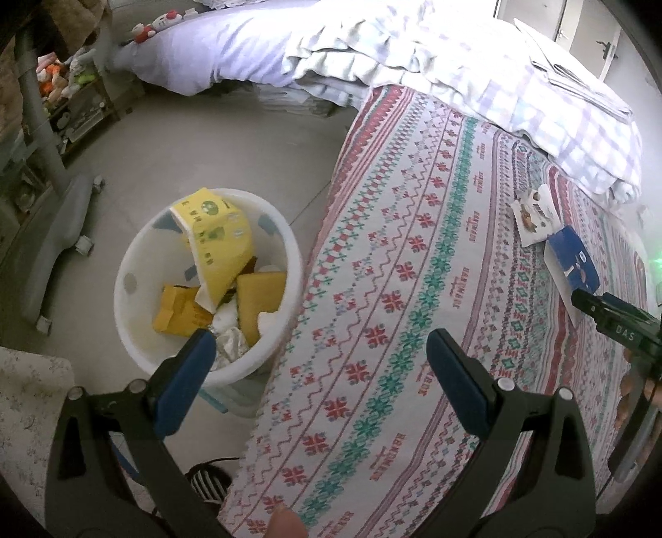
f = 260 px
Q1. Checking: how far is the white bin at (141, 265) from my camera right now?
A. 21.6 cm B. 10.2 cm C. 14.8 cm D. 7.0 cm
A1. A

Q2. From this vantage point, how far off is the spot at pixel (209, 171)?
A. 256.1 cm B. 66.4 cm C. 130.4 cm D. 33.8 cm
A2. B

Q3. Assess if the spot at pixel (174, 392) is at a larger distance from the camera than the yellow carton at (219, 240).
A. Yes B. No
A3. B

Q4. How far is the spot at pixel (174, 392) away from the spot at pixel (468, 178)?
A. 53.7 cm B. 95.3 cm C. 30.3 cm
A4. C

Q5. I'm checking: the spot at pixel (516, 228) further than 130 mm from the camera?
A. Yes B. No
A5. A

